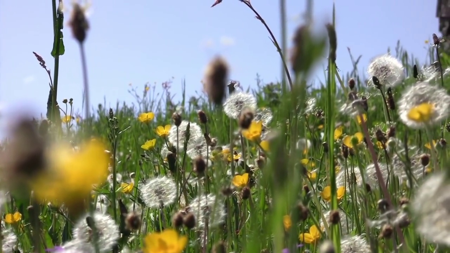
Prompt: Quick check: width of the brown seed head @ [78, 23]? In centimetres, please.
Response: 0.7 centimetres

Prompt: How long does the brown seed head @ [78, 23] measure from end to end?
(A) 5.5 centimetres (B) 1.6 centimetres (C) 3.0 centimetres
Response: B

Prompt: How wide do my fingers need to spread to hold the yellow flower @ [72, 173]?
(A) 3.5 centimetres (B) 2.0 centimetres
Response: B

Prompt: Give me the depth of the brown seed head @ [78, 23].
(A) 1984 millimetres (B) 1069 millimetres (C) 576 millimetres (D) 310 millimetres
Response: D

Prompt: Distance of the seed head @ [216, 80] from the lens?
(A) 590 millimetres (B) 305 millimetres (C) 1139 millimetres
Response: B

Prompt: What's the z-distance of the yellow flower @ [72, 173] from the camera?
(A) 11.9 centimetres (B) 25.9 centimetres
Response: B

